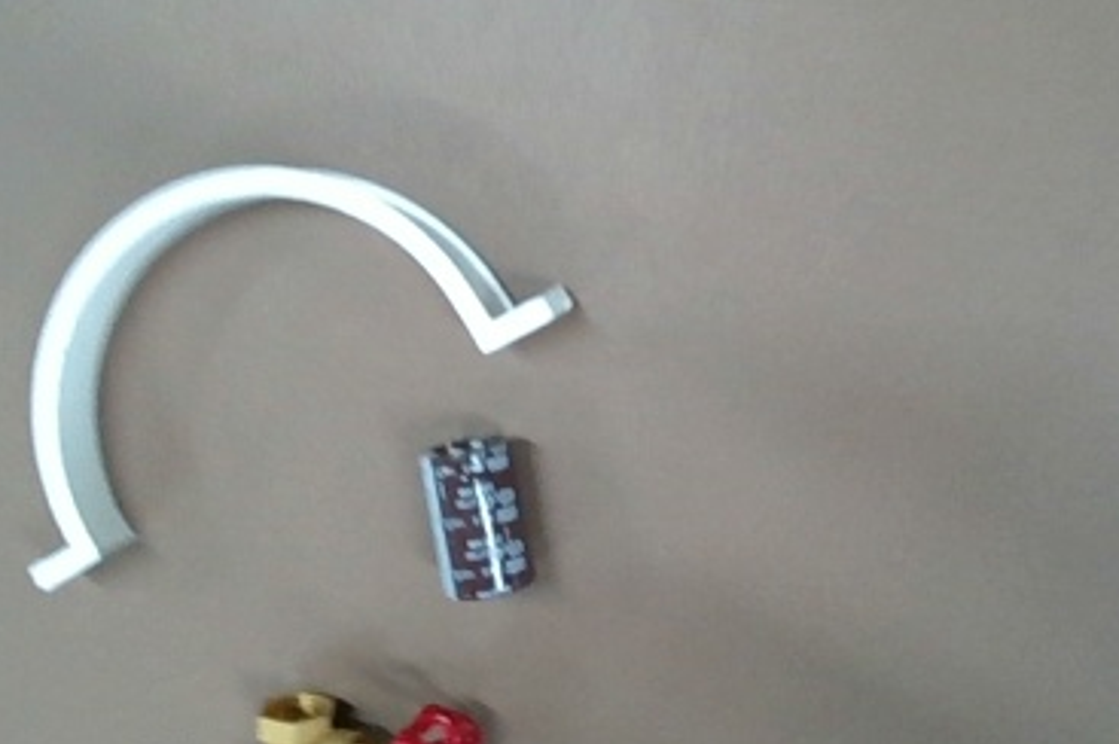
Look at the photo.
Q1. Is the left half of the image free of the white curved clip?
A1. no

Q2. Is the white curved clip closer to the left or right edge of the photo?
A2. left

